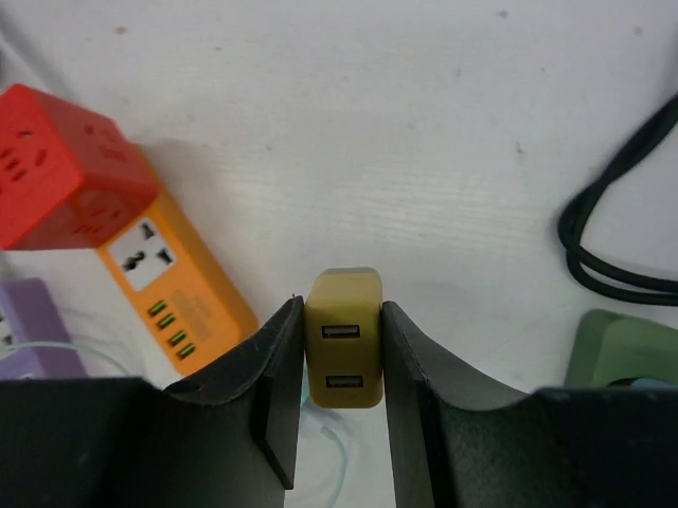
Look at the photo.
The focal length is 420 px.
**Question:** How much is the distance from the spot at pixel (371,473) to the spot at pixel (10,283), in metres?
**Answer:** approx. 0.305 meters

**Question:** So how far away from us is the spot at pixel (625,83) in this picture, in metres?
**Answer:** approx. 0.236 meters

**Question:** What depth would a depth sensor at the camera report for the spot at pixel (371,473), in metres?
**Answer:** approx. 0.063 meters

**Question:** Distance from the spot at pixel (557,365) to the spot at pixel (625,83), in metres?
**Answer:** approx. 0.169 meters

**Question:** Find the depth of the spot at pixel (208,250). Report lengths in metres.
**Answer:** approx. 0.271 meters

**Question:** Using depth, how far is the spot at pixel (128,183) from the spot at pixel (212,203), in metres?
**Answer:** approx. 0.062 meters

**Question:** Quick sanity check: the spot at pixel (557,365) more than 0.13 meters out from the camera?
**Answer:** yes

